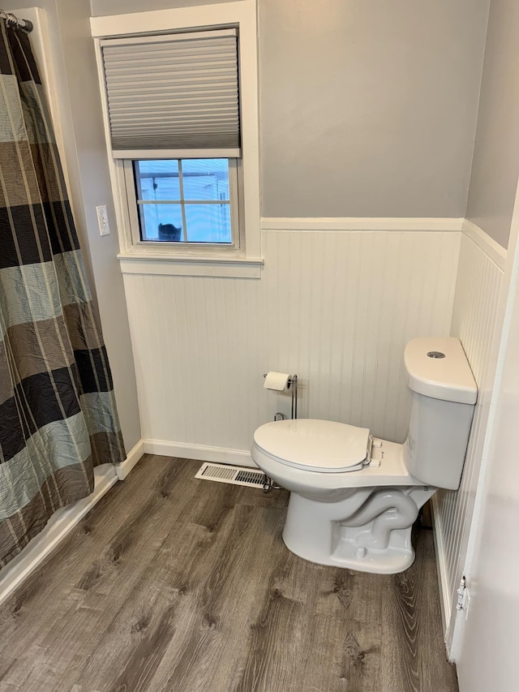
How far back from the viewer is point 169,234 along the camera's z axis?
7.34ft

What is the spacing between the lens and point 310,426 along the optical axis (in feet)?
6.38

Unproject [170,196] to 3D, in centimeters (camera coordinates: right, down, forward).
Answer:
(-40, -67, 218)

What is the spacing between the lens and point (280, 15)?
1.77 m

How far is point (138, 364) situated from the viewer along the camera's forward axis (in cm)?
243

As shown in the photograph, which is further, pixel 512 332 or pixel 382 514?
pixel 382 514

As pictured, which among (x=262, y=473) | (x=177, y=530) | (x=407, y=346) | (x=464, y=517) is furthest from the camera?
(x=262, y=473)

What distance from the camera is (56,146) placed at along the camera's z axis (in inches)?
71.1

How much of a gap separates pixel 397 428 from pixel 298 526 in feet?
2.08

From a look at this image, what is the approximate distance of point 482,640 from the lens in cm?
113

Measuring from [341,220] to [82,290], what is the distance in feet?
3.55

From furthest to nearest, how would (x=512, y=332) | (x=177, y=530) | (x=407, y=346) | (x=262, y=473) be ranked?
(x=262, y=473) > (x=177, y=530) > (x=407, y=346) > (x=512, y=332)

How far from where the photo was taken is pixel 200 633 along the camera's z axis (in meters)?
1.58

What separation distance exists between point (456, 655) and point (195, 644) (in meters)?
0.80

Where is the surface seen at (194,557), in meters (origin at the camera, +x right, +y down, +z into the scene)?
(-0.26, 0.83, 1.89)

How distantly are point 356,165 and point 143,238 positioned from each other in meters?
1.03

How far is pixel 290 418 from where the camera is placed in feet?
7.50

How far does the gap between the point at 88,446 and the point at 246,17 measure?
5.86ft

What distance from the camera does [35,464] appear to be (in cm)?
181

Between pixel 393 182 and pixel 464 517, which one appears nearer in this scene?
pixel 464 517

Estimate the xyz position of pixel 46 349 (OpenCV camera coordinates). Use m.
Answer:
(-0.79, 0.01, 1.80)

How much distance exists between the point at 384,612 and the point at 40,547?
1.32 metres

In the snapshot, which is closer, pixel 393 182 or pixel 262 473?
pixel 393 182
